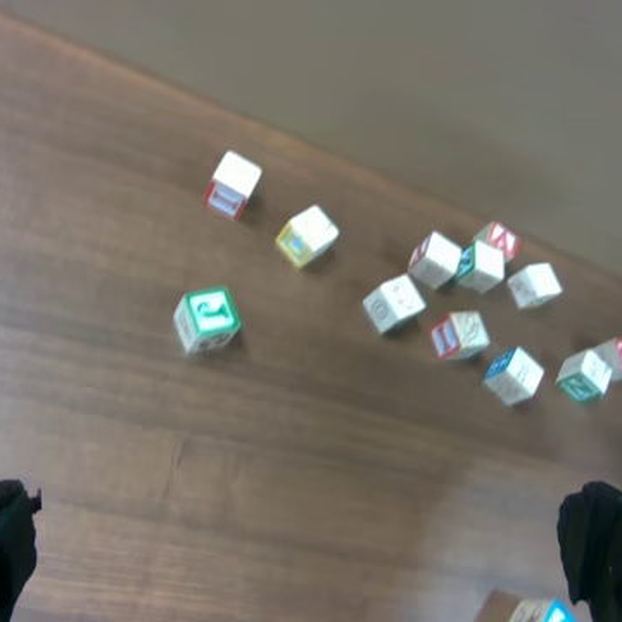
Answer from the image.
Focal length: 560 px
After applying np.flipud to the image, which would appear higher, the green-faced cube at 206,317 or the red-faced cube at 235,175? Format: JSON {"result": "the green-faced cube"}
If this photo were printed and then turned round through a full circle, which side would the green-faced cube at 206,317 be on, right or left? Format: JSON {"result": "left"}
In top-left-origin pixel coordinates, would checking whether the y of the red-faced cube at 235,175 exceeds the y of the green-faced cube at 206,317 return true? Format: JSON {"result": "no"}
